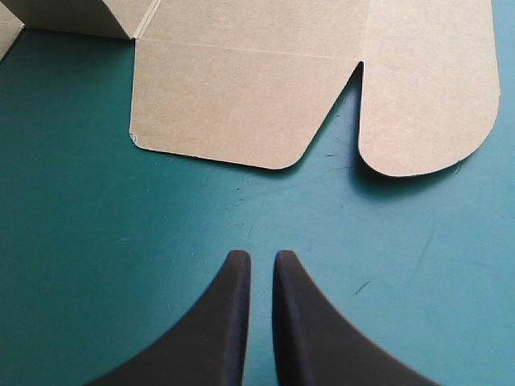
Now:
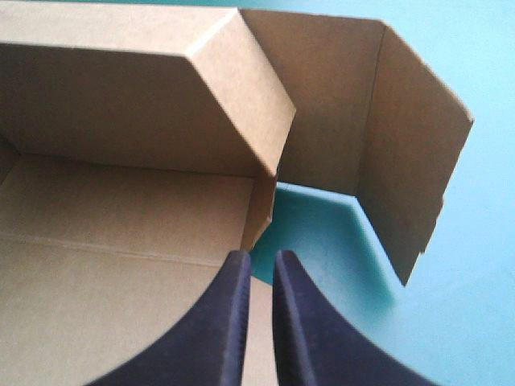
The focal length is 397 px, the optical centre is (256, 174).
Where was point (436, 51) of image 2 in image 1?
out of view
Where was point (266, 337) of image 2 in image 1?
[302, 137]
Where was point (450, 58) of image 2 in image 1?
out of view
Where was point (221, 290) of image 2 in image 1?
on the gripper
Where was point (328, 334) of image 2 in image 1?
on the gripper
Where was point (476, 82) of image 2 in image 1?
out of view
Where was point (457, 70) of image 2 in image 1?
out of view
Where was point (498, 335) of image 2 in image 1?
out of view
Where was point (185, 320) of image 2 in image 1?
on the gripper
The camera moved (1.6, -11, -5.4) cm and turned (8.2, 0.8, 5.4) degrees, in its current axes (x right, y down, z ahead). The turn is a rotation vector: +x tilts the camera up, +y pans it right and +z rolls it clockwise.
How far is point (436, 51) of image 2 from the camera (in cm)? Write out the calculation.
In image 1: out of view, so can't triangulate
Estimated depth ≈ 50.9 cm
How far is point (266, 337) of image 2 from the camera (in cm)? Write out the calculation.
In image 1: (302, 137)
Lens distortion: small
Without the rotation = (302, 137) rotated by (-8.2, -0.8, -5.4) degrees = (295, 190)
Parallax in y = 190 − 337 = -147 px
Pixels from centre = 190 − 174 = 16 px
Depth = (focal length × move down − pixels from centre × move ahead) / parallax = (397 × (-11) − 16 × (-5.4)) / (-147) = (-4367 − (-86.4)) / (-147) = -4280.6 / (-147) = 29.1 cm
